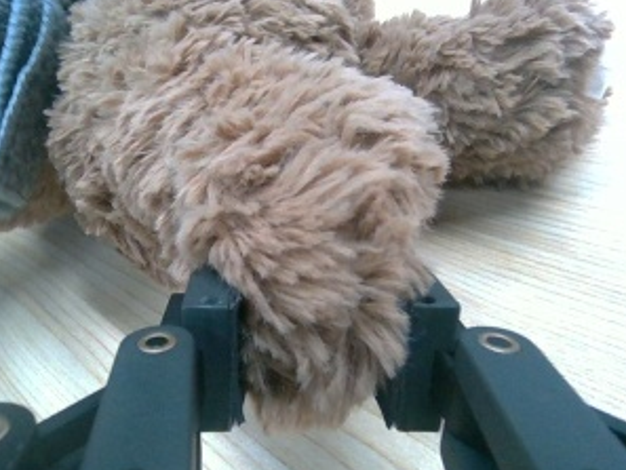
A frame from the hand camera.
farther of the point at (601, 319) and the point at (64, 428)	point at (601, 319)
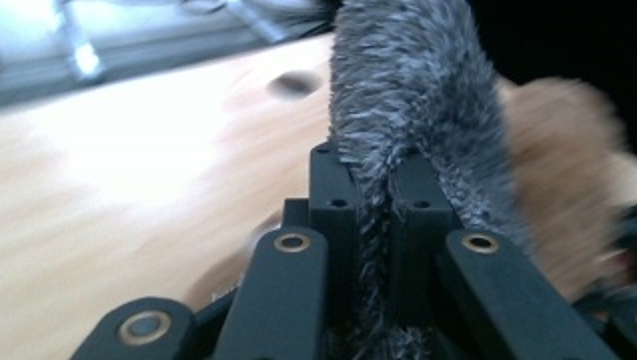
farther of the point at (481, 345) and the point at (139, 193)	point at (139, 193)
